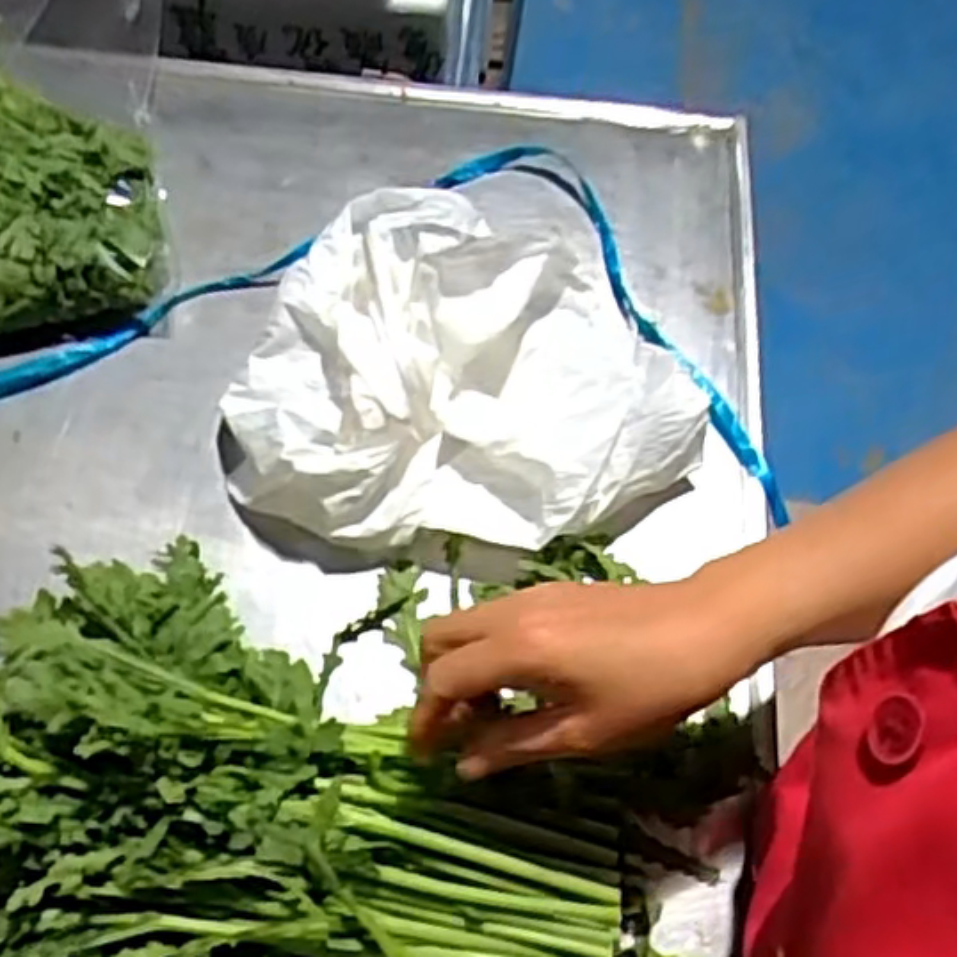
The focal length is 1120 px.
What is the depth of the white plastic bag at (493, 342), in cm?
60.0
